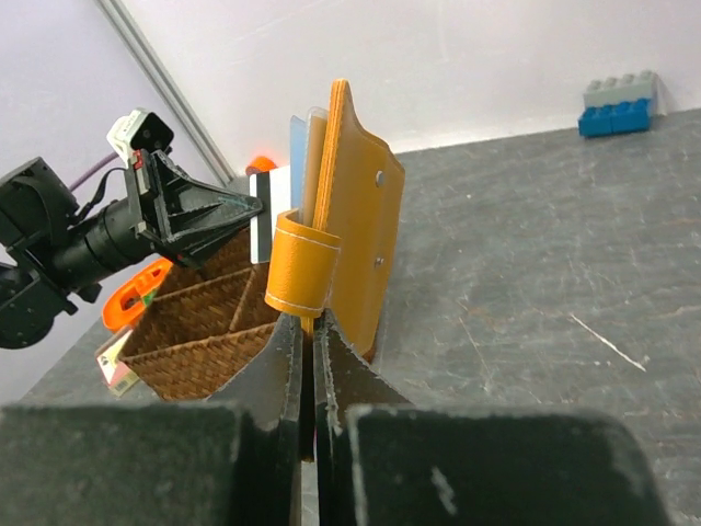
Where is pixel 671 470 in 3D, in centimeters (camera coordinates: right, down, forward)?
(18.0, 11.7, 27.7)

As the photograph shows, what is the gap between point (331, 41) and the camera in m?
0.68

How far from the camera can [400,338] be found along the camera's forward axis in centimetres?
44.1

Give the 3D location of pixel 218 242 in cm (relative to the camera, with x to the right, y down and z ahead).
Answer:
(-11.5, -1.7, 40.3)

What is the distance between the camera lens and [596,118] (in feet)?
1.74

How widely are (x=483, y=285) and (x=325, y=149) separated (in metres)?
0.35

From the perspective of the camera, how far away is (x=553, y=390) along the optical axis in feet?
1.12

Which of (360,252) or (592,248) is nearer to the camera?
(360,252)

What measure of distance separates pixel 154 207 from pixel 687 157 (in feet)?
1.59

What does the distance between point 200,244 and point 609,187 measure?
38.9cm

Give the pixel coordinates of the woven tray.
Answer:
(204,329)

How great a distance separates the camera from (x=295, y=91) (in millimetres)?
782

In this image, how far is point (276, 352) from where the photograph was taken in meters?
0.10

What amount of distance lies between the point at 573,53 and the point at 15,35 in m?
0.81

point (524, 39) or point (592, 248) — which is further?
point (524, 39)

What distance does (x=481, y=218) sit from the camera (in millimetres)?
522

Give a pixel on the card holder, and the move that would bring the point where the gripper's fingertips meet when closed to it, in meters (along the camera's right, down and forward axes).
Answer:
(358,208), offset (0.015, -0.033, -0.010)

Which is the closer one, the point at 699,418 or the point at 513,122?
the point at 699,418

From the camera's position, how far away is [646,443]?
29.3 centimetres
